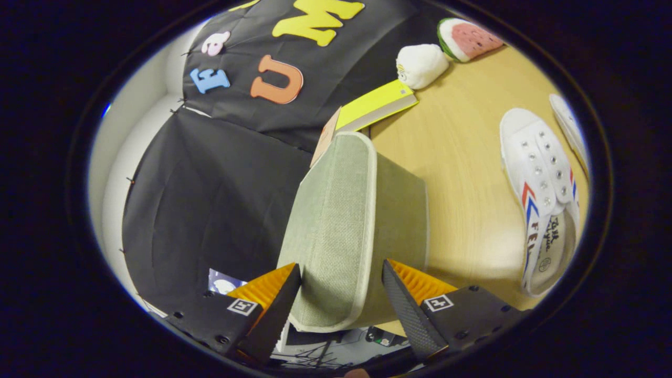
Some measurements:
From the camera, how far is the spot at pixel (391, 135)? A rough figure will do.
It's 43 centimeters away.
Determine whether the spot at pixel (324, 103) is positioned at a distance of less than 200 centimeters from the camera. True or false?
True.
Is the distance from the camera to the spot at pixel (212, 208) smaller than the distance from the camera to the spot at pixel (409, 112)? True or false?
False.
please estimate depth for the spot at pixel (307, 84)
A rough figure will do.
I'd estimate 64 centimeters.
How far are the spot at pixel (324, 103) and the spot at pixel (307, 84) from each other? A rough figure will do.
~15 centimeters
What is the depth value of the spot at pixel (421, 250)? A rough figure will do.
I'd say 21 centimeters.
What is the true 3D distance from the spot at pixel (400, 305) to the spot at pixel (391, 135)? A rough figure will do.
~46 centimeters
